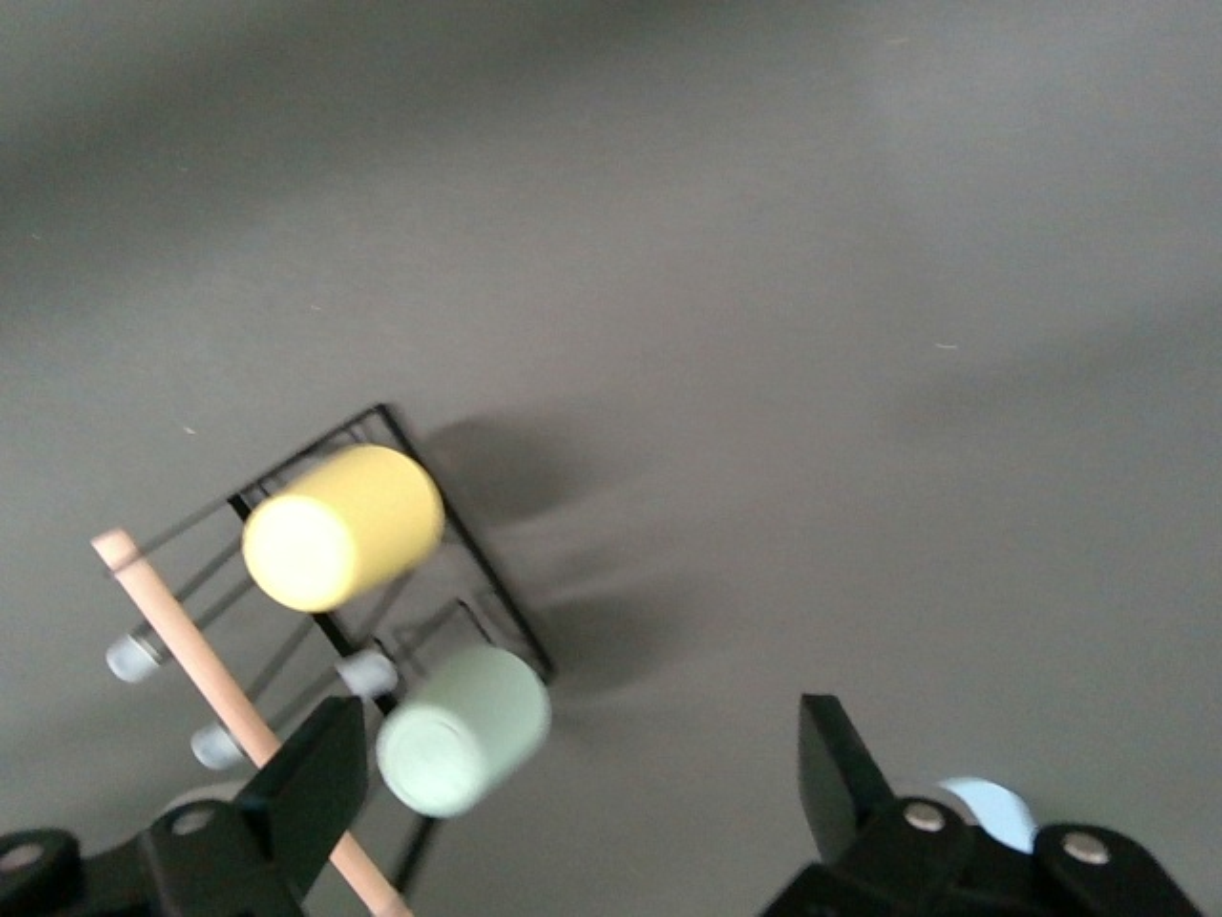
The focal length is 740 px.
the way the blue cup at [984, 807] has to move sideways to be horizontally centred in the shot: left.
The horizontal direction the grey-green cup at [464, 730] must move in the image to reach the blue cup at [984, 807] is right.
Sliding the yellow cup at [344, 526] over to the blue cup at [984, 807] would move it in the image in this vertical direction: down.
